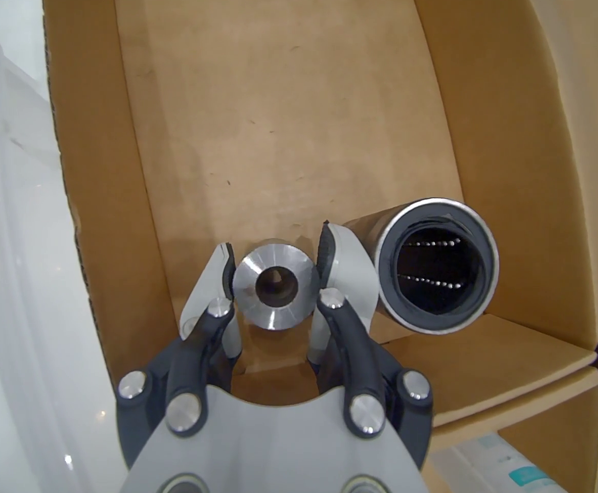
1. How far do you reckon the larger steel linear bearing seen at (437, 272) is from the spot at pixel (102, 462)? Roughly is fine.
About 240 mm
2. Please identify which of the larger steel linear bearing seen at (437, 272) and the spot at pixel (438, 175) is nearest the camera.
The larger steel linear bearing seen at (437, 272)
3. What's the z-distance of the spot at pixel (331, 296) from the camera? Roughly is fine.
About 89 mm
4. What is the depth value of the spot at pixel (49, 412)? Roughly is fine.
About 142 mm
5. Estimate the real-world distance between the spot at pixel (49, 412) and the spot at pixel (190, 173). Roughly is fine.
About 185 mm
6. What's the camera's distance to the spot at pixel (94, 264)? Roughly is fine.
About 86 mm
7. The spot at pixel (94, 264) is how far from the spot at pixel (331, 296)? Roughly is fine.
About 89 mm
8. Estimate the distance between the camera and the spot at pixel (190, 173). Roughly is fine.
About 146 mm
